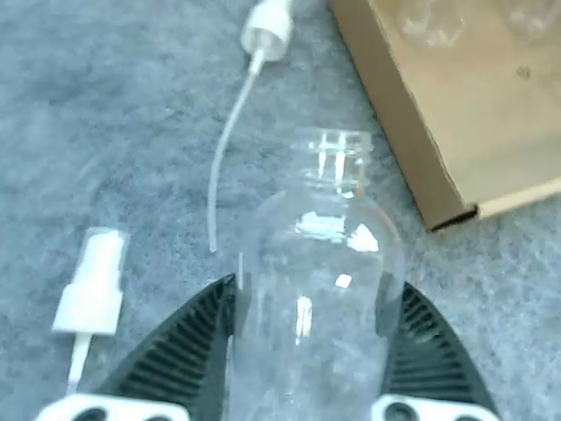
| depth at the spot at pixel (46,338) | 16 cm. |
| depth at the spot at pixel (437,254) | 19 cm. |
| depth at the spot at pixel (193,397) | 8 cm. |
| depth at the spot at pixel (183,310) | 10 cm. |
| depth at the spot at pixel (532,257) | 19 cm. |
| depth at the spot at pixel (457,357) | 9 cm. |
